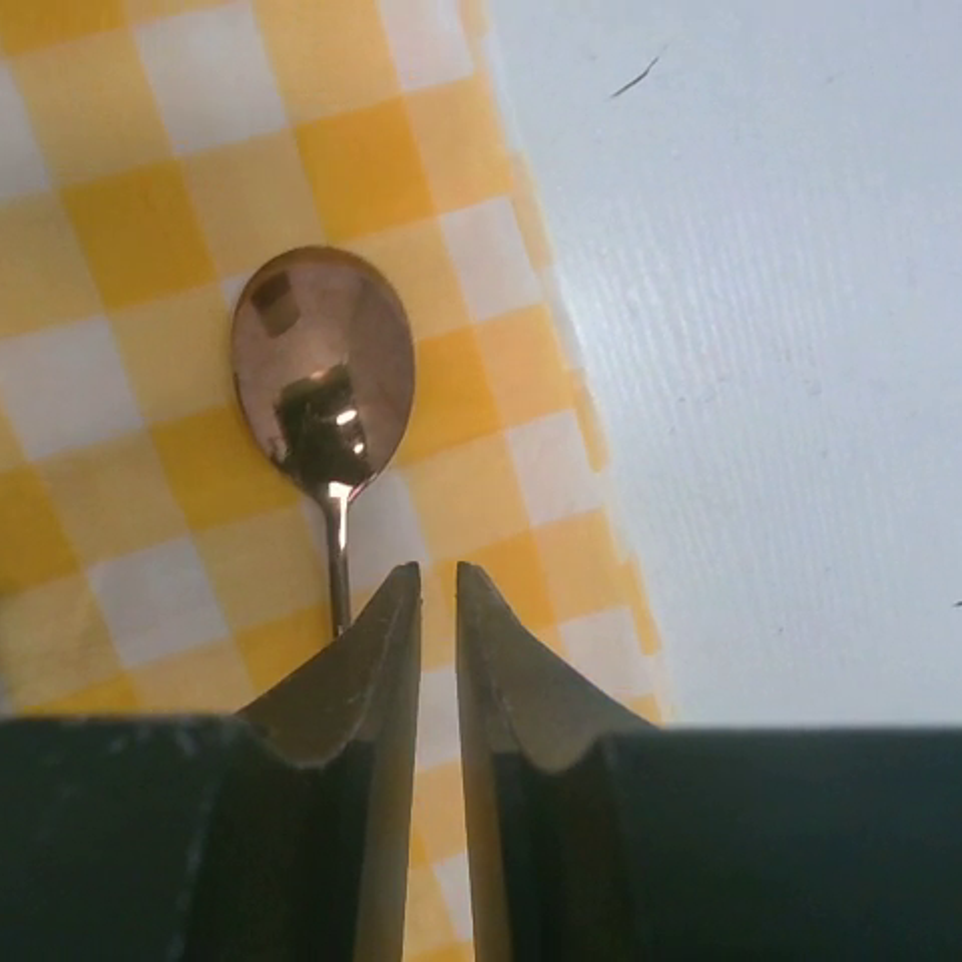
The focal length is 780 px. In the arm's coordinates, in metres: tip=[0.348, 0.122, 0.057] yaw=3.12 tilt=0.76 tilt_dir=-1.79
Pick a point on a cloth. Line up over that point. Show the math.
Cloth: at (47, 185)
Spot straight below the gripper: (409, 543)
Error right in the picture ≈ -0.075 m
Error up in the picture ≈ 0.078 m
Picture right, in the arm's axes = (cos(yaw), sin(yaw)) = (cos(3.12), sin(3.12)) = (-1.000, 0.022)
Picture up, in the arm's axes = (-sin(yaw), cos(yaw)) = (-0.022, -1.000)
Move = error right × picture right + error up × picture up = -0.075 × (-1.000, 0.022) + 0.078 × (-0.022, -1.000) = (0.073, -0.080) m
New position = tip + move = (0.348, 0.122) + (0.073, -0.080) = (0.421, 0.042) m
Distance to move = √(0.073² + (-0.080)²) = 0.108 m
Lined up before moving (within 0.02 m)? 0.108 ≥ 0.02, so no
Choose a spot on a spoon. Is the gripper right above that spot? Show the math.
Spoon: at (323, 349)
Spot straight below the gripper: (409, 543)
Error right in the picture ≈ -0.019 m
Error up in the picture ≈ 0.046 m
Picture right, in the arm's axes = (cos(yaw), sin(yaw)) = (cos(3.12), sin(3.12)) = (-1.000, 0.022)
Picture up, in the arm's axes = (-sin(yaw), cos(yaw)) = (-0.022, -1.000)
Move = error right × picture right + error up × picture up = -0.019 × (-1.000, 0.022) + 0.046 × (-0.022, -1.000) = (0.018, -0.046) m
New position = tip + move = (0.348, 0.122) + (0.018, -0.046) = (0.366, 0.076) m
Distance to move = √(0.018² + (-0.046)²) = 0.049 m
Lined up (within 0.02 m)? 0.049 ≥ 0.02, so no
